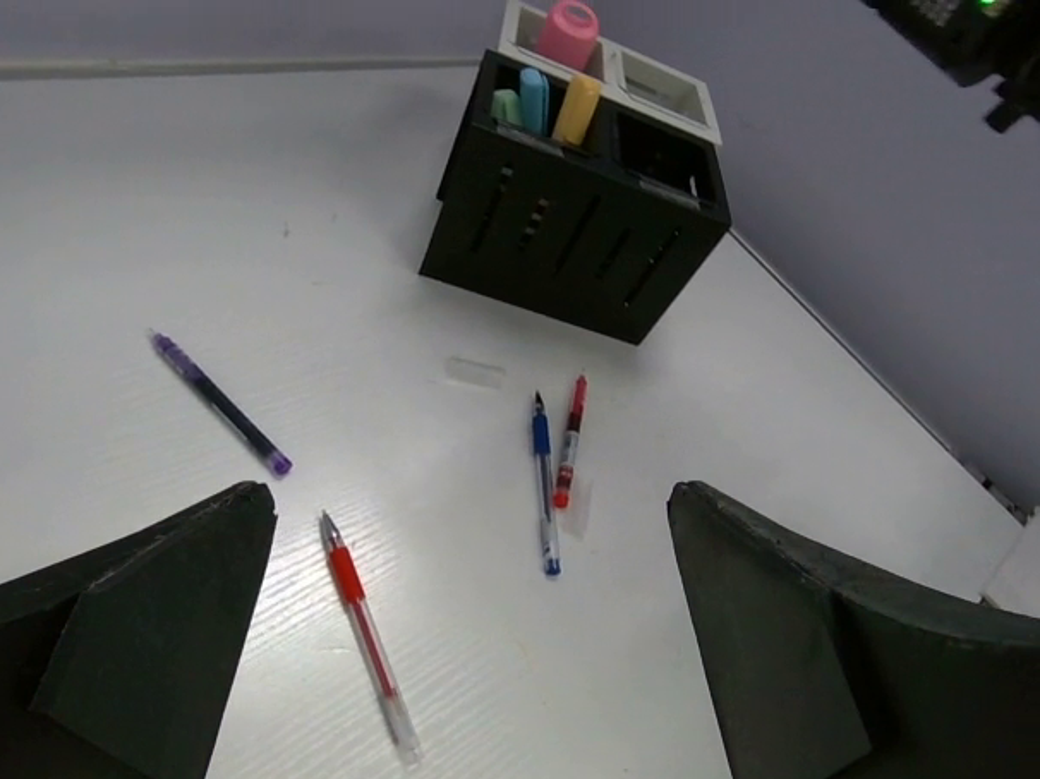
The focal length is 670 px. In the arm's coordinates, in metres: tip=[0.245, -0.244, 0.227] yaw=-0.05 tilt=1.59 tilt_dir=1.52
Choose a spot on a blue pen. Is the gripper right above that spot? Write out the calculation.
Blue pen: at (543, 441)
Where the gripper would land: (327, 742)
Offset right in the picture ≈ 0.110 m
Offset up in the picture ≈ 0.191 m
Picture right, in the arm's axes = (cos(yaw), sin(yaw)) = (cos(-0.05), sin(-0.05)) = (0.999, -0.050)
Picture up, in the arm's axes = (-sin(yaw), cos(yaw)) = (0.050, 0.999)
Move = offset right × picture right + offset up × picture up = 0.110 × (0.999, -0.050) + 0.191 × (0.050, 0.999) = (0.119, 0.185) m
New position = tip + move = (0.245, -0.244) + (0.119, 0.185) = (0.364, -0.059) m
Distance to move = √(0.119² + 0.185²) = 0.220 m
Lined up (within 0.02 m)? 0.220 ≥ 0.02, so no
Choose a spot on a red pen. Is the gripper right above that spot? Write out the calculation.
Red pen: at (565, 476)
Where the gripper would land: (327, 742)
Offset right in the picture ≈ 0.124 m
Offset up in the picture ≈ 0.166 m
Picture right, in the arm's axes = (cos(yaw), sin(yaw)) = (cos(-0.05), sin(-0.05)) = (0.999, -0.050)
Picture up, in the arm's axes = (-sin(yaw), cos(yaw)) = (0.050, 0.999)
Move = offset right × picture right + offset up × picture up = 0.124 × (0.999, -0.050) + 0.166 × (0.050, 0.999) = (0.132, 0.160) m
New position = tip + move = (0.245, -0.244) + (0.132, 0.160) = (0.377, -0.084) m
Distance to move = √(0.132² + 0.160²) = 0.207 m
Lined up (within 0.02 m)? 0.207 ≥ 0.02, so no
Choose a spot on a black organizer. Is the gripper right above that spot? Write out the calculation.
Black organizer: at (587, 235)
Where the gripper would land: (327, 742)
Offset right in the picture ≈ 0.117 m
Offset up in the picture ≈ 0.313 m
Picture right, in the arm's axes = (cos(yaw), sin(yaw)) = (cos(-0.05), sin(-0.05)) = (0.999, -0.050)
Picture up, in the arm's axes = (-sin(yaw), cos(yaw)) = (0.050, 0.999)
Move = offset right × picture right + offset up × picture up = 0.117 × (0.999, -0.050) + 0.313 × (0.050, 0.999) = (0.133, 0.307) m
New position = tip + move = (0.245, -0.244) + (0.133, 0.307) = (0.378, 0.063) m
Distance to move = √(0.133² + 0.307²) = 0.335 m
Lined up (within 0.02 m)? 0.335 ≥ 0.02, so no
